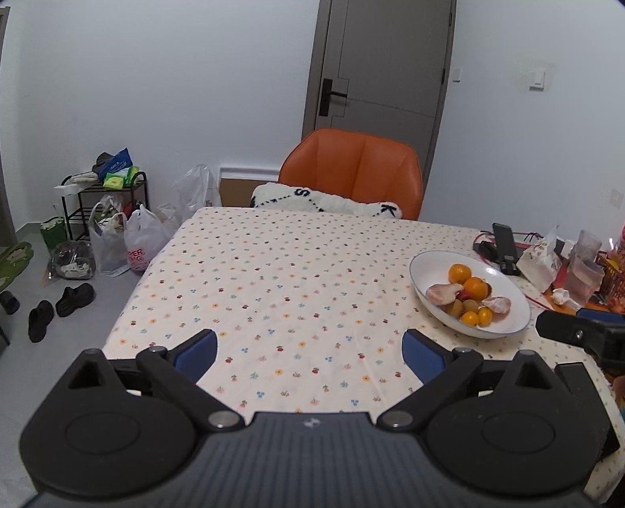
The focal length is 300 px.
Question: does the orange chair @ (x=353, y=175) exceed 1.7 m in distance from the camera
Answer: no

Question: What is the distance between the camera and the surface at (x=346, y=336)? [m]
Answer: 0.33 m

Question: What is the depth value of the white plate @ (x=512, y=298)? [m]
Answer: 0.39 m

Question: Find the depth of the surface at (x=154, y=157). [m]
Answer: 1.64 m

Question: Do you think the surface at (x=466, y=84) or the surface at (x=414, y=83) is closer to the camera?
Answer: the surface at (x=466, y=84)

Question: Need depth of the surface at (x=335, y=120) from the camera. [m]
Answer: 1.67 m

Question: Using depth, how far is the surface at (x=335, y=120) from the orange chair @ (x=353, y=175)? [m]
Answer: 0.88 m

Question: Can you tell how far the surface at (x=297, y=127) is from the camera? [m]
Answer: 1.68 m

